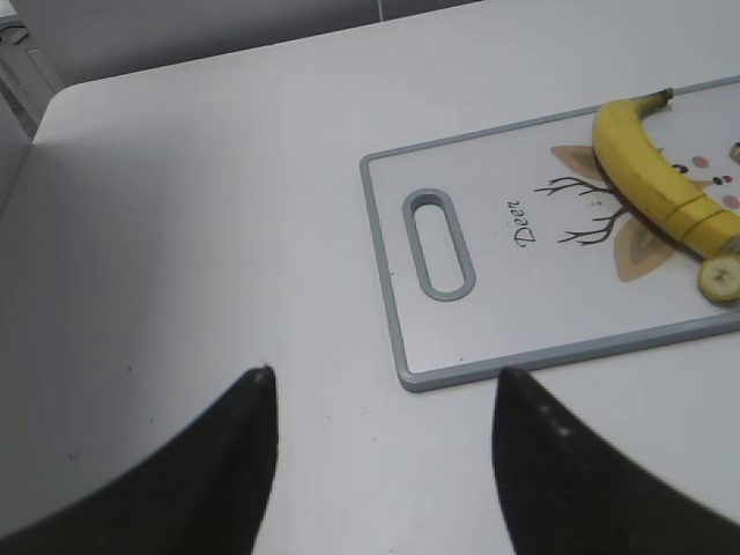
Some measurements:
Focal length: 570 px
- How far laterally do the gripper fingers have to travel to be aligned with the board at (520, 324)? Reply in plain English.
- It's 91 mm right.
- Forward distance along the gripper's axis, fingertips to the board at (520, 324)? Reply in plain English.
- 220 mm from the fingertips.
